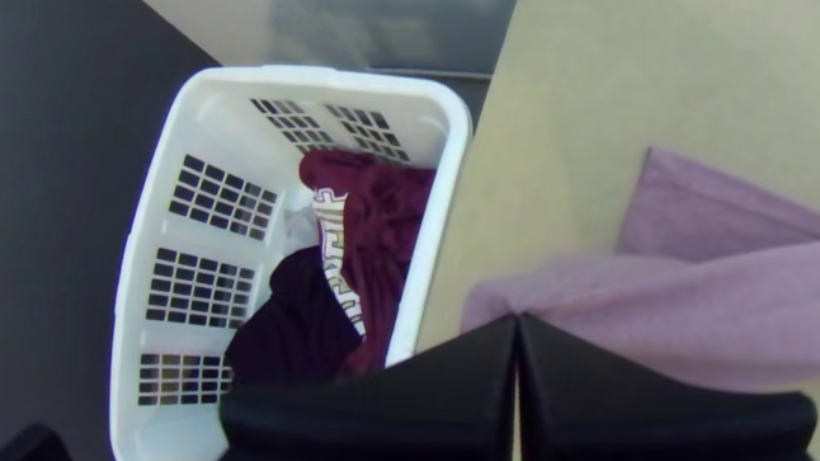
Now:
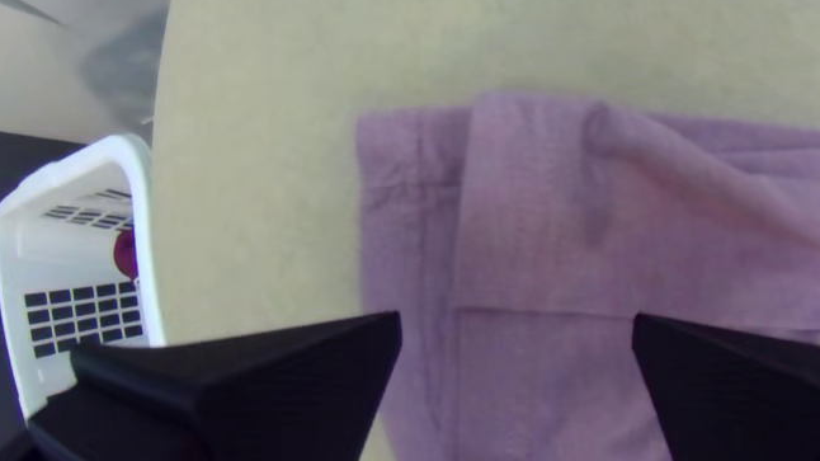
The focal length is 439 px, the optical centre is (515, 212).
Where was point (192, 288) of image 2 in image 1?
[495, 199]
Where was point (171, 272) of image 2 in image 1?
[477, 185]
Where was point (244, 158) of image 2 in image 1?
[567, 142]
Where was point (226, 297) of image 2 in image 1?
[526, 211]
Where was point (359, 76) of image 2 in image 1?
[647, 131]
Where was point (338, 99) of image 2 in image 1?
[634, 137]
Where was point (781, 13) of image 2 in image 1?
out of view
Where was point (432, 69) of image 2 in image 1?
[683, 142]
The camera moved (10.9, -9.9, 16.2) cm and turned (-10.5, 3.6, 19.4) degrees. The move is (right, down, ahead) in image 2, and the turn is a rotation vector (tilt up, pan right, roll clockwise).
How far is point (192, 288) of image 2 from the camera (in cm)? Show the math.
In image 1: (495, 199)
Lens distortion: too large to triangulate
Estimated depth ~ 17.1 cm
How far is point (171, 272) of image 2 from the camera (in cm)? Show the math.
In image 1: (477, 185)
Lens distortion: too large to triangulate
Estimated depth ~ 17.3 cm
